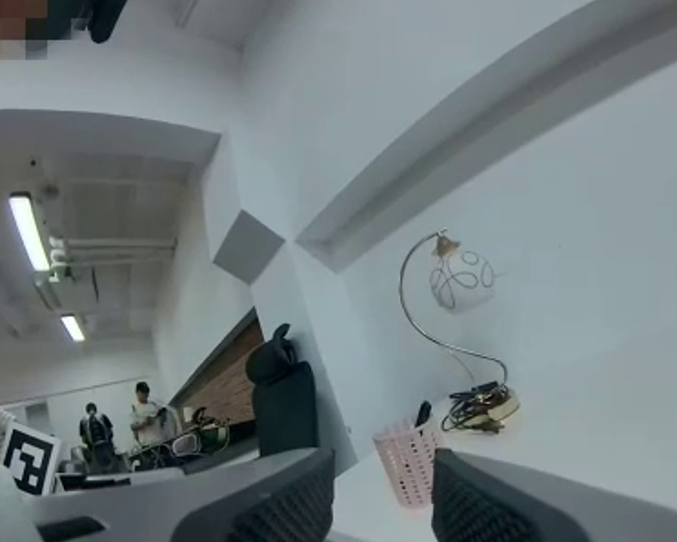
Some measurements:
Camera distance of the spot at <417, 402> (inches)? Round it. Around 33 inches.
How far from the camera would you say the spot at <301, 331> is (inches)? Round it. Around 40 inches.
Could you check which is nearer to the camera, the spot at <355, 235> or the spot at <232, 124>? The spot at <355, 235>.
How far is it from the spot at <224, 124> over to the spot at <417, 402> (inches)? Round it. Around 61 inches.
